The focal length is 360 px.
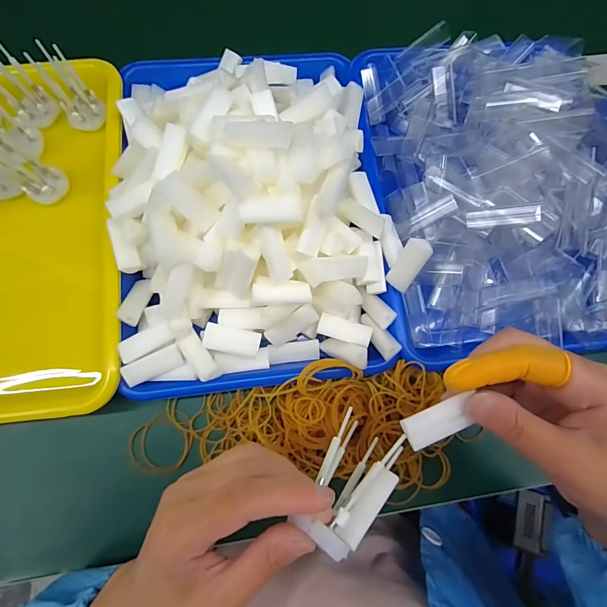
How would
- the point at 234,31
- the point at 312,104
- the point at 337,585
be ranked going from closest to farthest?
the point at 337,585, the point at 312,104, the point at 234,31

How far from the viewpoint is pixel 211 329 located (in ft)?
0.968

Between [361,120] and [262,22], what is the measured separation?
1722 mm

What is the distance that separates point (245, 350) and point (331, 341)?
7.5 cm

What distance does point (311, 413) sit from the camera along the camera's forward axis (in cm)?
29.0

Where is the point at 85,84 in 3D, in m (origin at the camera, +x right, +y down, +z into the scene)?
(-0.208, -0.210, 0.345)

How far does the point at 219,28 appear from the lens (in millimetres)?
1592

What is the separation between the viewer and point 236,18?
1596mm

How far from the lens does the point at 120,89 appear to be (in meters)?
0.355

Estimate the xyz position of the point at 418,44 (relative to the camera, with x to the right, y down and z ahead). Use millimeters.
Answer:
(118, -267, 364)

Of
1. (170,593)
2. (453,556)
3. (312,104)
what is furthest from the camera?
(453,556)

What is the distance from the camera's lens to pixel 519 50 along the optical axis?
13.80 inches

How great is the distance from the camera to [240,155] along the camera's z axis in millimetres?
266

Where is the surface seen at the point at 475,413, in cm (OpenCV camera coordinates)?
(9.5, 6.0, 19.9)

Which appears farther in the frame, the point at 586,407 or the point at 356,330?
the point at 356,330

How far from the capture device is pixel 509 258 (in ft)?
1.045

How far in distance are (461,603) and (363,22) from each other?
6.806 ft

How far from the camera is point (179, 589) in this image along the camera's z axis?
18.0 centimetres

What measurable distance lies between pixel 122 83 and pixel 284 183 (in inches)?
9.07

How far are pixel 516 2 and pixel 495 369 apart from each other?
1.738 m

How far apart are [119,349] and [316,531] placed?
202mm

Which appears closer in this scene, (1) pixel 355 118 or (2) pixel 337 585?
(2) pixel 337 585

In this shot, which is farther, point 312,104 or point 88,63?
point 88,63
